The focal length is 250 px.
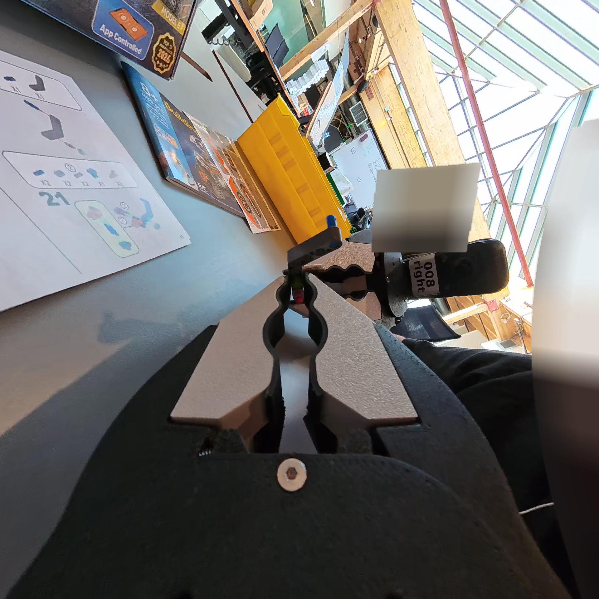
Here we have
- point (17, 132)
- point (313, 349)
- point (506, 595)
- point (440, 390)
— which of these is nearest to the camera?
point (506, 595)

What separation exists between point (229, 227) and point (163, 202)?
89 mm

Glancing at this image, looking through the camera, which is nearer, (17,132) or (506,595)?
(506,595)

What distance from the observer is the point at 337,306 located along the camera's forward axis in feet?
0.35

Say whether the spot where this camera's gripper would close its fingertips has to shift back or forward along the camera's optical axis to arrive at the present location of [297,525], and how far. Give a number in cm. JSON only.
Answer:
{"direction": "back", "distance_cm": 10.9}

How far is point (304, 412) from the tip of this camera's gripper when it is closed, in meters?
0.17

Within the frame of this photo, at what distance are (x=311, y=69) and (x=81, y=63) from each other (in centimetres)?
568.8

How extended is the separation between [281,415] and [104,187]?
0.20m

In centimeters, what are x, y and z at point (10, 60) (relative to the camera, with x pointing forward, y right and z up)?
(13.7, -15.7, 13.0)

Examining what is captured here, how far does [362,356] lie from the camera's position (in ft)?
0.27

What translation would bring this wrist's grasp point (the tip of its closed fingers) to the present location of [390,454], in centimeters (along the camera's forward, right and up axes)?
(-9.6, 2.1, -4.9)

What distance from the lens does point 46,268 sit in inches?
4.15

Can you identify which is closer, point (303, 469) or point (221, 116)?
point (303, 469)

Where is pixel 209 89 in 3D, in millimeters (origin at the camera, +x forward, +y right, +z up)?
(447, -160, 374)

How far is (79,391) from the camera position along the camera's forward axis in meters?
0.10

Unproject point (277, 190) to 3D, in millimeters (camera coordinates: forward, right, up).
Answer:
(472, -41, 204)

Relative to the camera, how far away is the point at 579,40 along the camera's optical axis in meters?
4.13

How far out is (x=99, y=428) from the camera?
0.10 metres

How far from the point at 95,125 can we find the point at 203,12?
18.627 feet

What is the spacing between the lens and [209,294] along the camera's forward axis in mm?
201

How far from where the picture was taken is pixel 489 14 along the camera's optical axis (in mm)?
4768

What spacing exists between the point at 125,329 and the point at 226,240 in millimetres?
155

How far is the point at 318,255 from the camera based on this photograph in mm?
119

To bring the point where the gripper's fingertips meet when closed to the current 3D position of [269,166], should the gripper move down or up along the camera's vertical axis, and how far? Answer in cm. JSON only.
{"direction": "up", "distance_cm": 22.7}

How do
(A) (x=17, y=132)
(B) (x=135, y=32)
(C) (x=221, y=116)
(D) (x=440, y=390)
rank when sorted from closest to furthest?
(D) (x=440, y=390), (A) (x=17, y=132), (B) (x=135, y=32), (C) (x=221, y=116)

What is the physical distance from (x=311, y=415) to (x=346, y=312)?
19.6 centimetres
